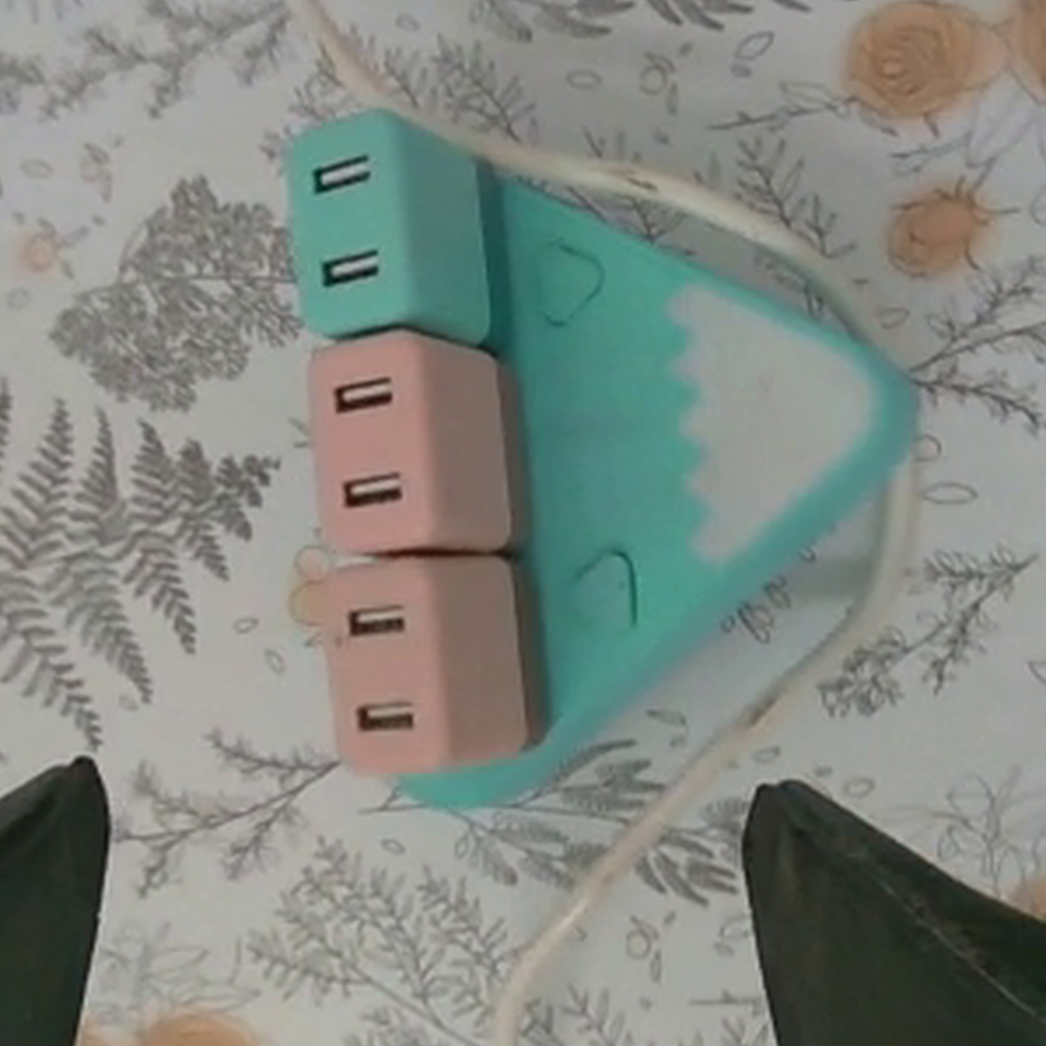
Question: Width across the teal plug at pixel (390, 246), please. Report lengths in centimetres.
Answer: Around 3.8 centimetres across.

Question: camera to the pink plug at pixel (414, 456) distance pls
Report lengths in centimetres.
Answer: That's 25.3 centimetres.

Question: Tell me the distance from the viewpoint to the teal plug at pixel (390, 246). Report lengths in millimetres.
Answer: About 255 millimetres from the camera.

